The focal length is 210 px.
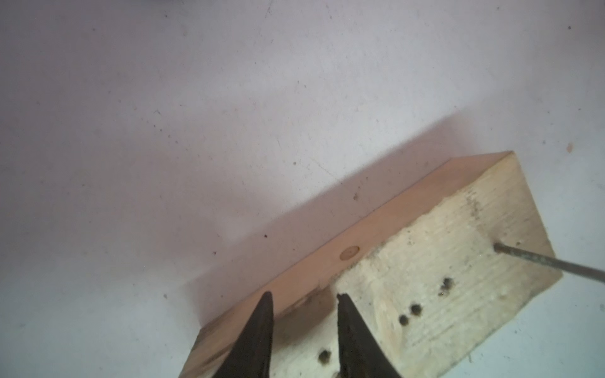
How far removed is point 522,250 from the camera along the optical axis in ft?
0.376

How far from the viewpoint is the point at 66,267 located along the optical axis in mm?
116

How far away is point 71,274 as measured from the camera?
117 millimetres

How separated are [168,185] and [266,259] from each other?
7.1 centimetres

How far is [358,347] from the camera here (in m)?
0.064

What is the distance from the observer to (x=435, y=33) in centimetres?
14.5

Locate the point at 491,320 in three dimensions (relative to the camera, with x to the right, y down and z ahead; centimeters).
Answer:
(10.6, 7.1, 11.8)

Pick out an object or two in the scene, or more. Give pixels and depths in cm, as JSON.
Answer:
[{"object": "thin grey steel nail", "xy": [551, 262], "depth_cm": 11.1}]

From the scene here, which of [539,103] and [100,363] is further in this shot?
[539,103]

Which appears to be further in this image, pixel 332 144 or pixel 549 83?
pixel 549 83

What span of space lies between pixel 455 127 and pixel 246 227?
0.158 m

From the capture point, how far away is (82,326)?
0.389ft

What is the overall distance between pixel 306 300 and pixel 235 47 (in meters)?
0.137

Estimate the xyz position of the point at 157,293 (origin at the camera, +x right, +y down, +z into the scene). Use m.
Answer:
(-0.086, 0.060, 0.125)

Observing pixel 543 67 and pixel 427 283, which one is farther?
pixel 543 67

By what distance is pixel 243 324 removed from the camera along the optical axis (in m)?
0.107

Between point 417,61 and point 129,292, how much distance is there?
225 millimetres

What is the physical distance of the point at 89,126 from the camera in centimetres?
11.5
